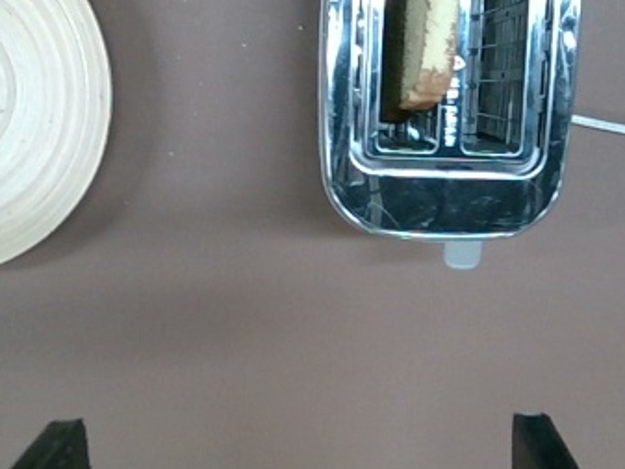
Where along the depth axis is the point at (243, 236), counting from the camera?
62.0cm
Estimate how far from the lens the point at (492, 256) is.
62.5cm
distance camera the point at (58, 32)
55.4cm
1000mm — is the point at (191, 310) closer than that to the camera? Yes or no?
yes
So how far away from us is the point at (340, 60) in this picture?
41.8cm
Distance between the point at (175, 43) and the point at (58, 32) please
9.0cm
